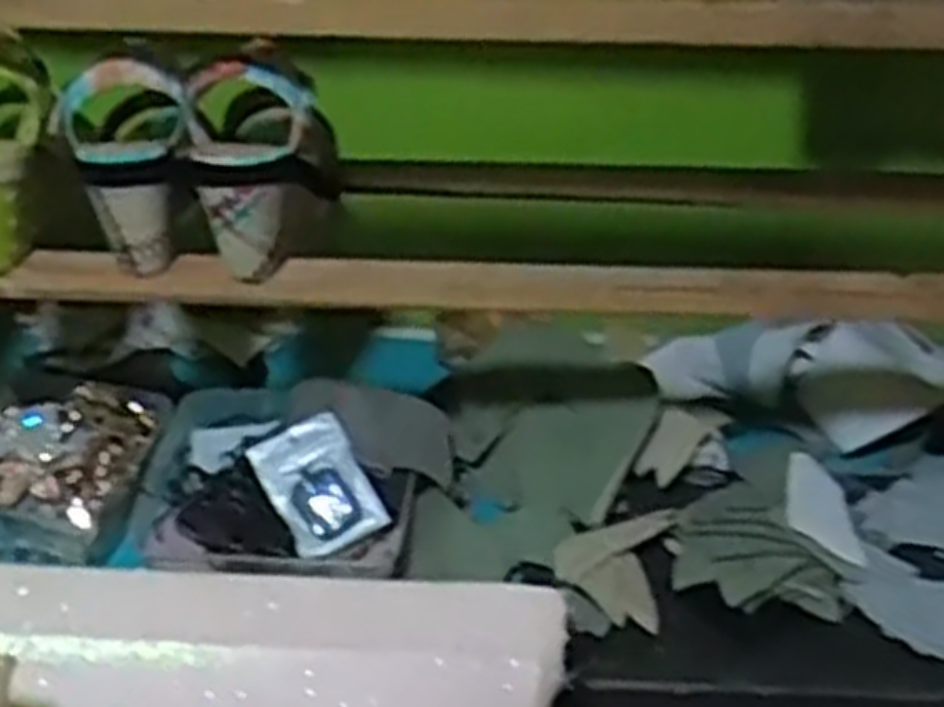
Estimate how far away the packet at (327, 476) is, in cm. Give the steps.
Endpoints: (287, 426), (351, 546)
Real size ≈ 10.0 cm
Size in the image = √((351 - 287)² + (546 - 426)²) = 136 px
Focal length ≈ 1260 px
Distance from the camera = focal length × real size / size in the image = 1260 × 10.0 / 136 = 92.6 cm
